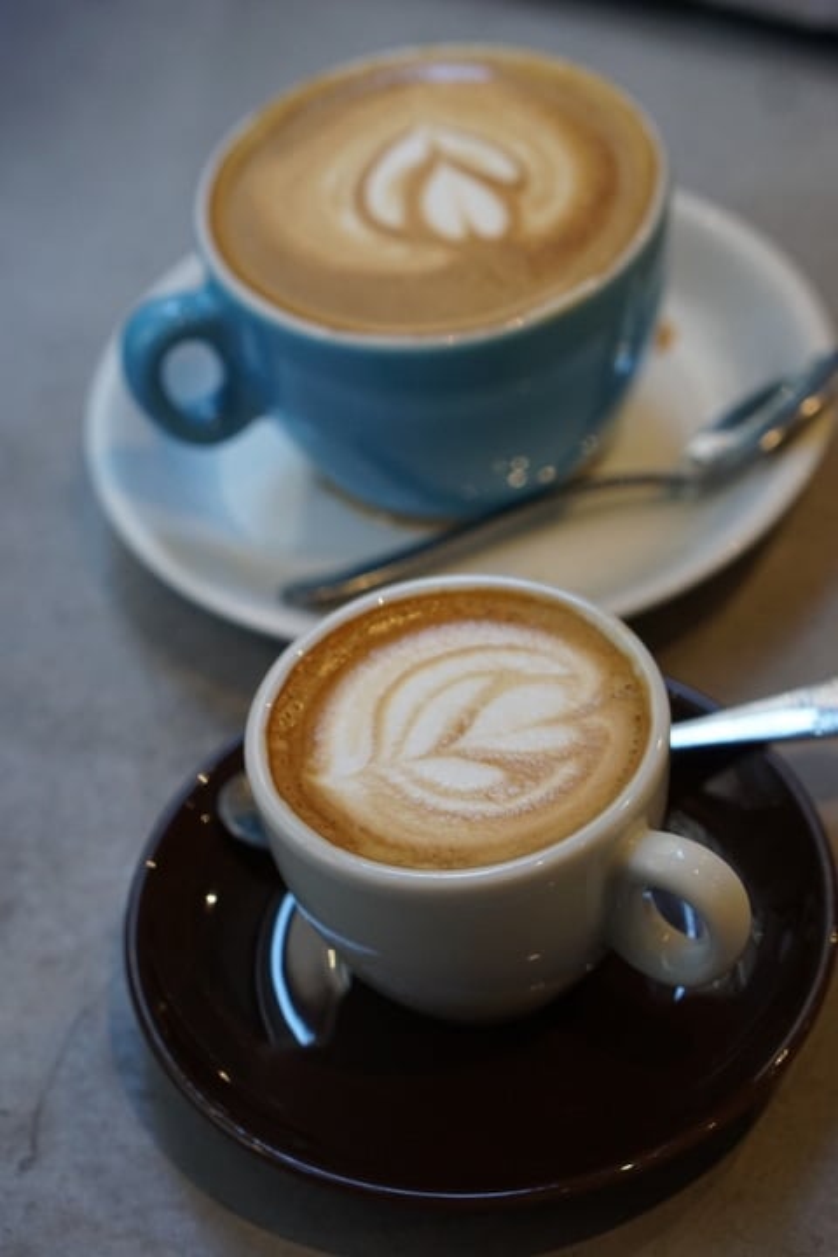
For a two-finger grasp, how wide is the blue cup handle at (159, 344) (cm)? 2.3
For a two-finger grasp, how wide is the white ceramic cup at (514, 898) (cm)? 6.8
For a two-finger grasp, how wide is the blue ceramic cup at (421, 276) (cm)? 9.5
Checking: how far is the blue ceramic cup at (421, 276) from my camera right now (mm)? 433
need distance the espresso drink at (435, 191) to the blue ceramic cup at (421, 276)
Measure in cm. 2.7
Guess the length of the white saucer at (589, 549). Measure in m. 0.161
